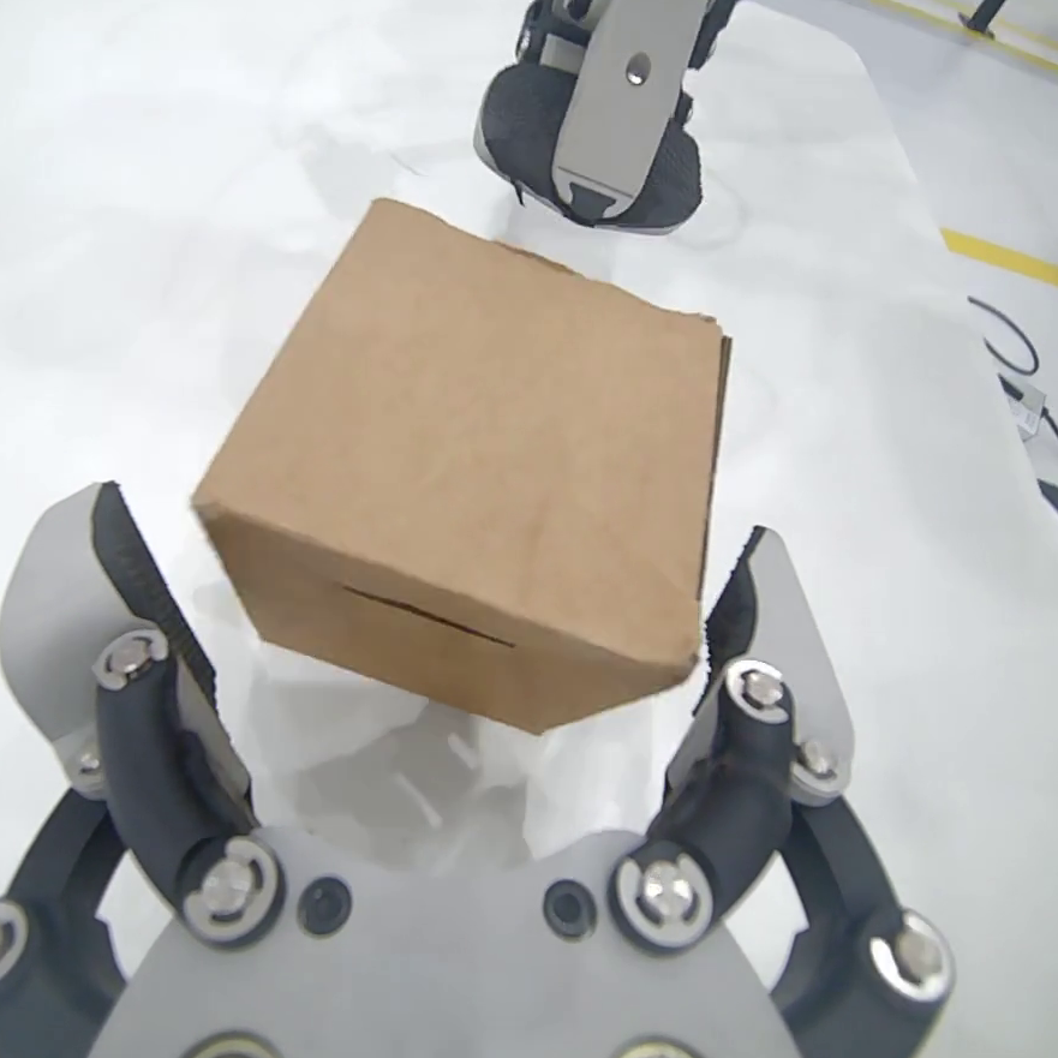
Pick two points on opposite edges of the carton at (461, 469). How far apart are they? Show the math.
True span ≈ 7.8 cm
Edge pixels: (253, 391), (704, 561)
Span in the image = √((704 − 253)² + (561 − 391)²) = 482 px
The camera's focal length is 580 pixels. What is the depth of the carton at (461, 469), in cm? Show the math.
Depth = focal length × true span / span in the image = 580 × 7.8 / 482 = 9.4 cm
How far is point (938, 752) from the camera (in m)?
0.17
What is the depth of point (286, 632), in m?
0.13
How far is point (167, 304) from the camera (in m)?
0.20
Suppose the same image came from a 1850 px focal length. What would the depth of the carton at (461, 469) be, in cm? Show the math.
Depth = focal length × true span / span in the image = 1850 × 7.8 / 482 = 29.9 cm
